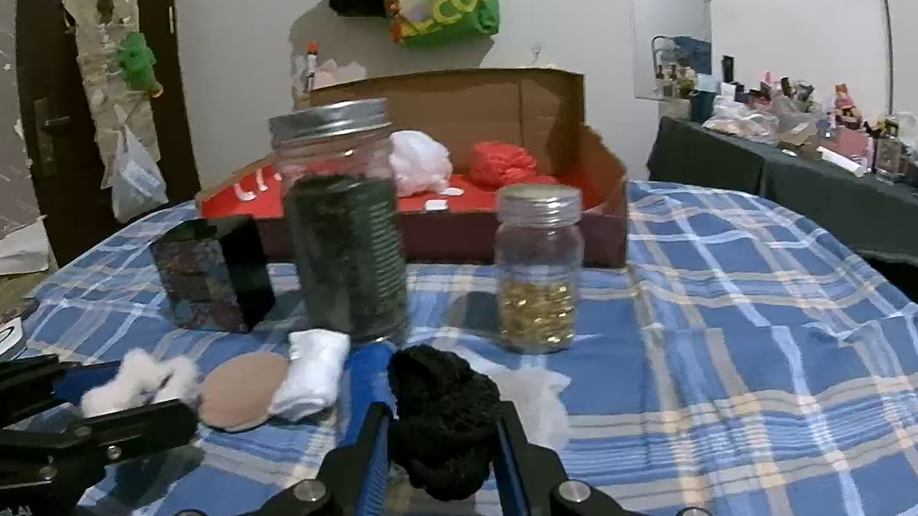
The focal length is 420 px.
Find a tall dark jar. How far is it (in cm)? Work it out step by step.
Pixel: (347, 239)
Endpoints: (288, 232), (398, 220)
Apparent span = √((398 - 288)² + (232 - 220)²) = 111 px
Real span ≈ 5.2 cm
Distance from the camera = focal length × real span / apparent span = 420 × 5.2 / 111 = 19.7 cm
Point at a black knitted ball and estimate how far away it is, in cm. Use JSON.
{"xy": [445, 421], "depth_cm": 10.0}
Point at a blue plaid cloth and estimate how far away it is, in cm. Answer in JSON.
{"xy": [743, 347], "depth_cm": 17.9}
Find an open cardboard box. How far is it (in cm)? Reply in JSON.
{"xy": [506, 111], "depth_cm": 46.4}
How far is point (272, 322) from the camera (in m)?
0.25
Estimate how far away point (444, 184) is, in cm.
44.4
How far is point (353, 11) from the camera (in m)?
1.04
